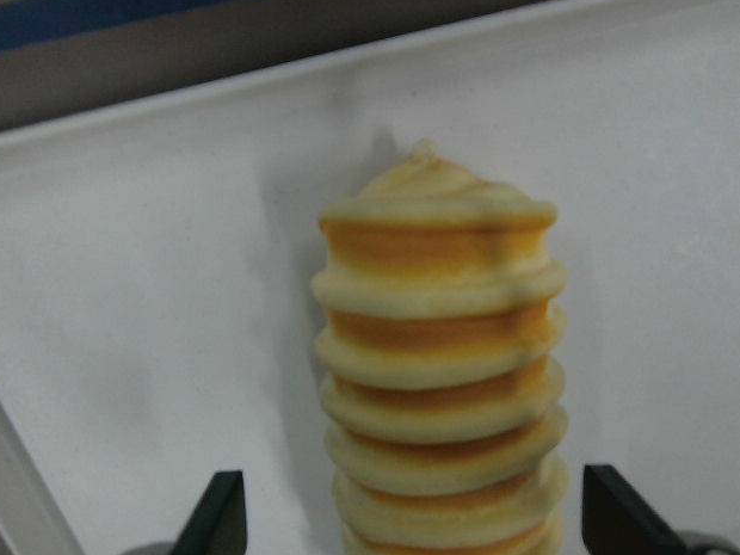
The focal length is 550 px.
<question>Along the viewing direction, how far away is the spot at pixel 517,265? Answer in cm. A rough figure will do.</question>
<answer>Around 13 centimeters</answer>
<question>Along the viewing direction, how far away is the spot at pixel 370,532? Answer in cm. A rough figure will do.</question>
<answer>Around 15 centimeters</answer>
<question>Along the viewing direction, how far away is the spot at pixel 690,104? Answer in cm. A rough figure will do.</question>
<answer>Around 15 centimeters</answer>
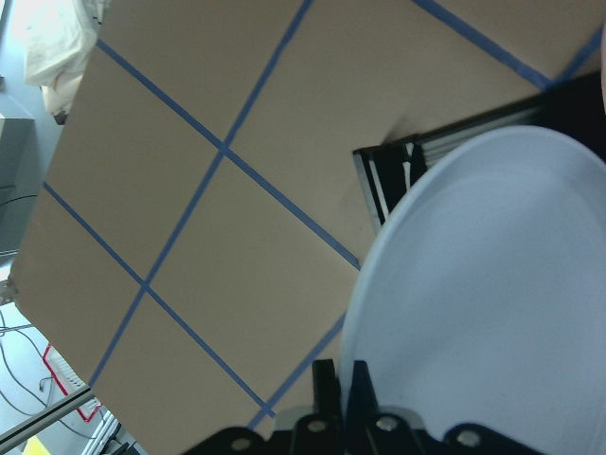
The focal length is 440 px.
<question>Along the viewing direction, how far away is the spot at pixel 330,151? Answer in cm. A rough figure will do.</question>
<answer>Around 45 centimeters</answer>
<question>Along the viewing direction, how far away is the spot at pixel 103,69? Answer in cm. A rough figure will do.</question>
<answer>Around 54 centimeters</answer>
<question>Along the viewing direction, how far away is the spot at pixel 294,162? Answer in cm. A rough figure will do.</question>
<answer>Around 47 centimeters</answer>
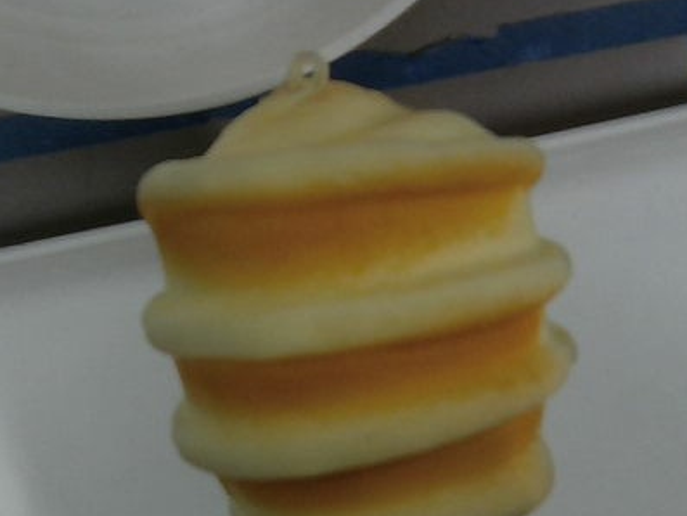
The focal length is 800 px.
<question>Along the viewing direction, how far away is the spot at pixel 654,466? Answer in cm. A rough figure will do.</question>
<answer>Around 23 centimeters</answer>
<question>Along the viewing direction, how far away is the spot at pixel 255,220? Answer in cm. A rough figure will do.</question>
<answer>Around 11 centimeters</answer>
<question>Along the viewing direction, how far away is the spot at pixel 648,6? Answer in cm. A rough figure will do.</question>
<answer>Around 20 centimeters</answer>
